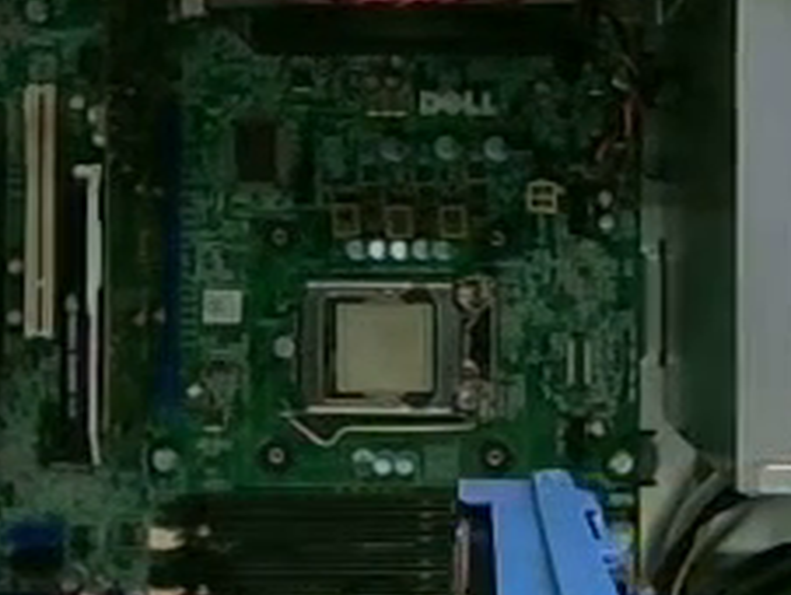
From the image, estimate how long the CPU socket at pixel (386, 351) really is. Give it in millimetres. 66 millimetres
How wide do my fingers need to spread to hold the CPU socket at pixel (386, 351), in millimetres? 46 millimetres
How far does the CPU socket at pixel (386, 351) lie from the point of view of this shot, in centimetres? 47.0 centimetres
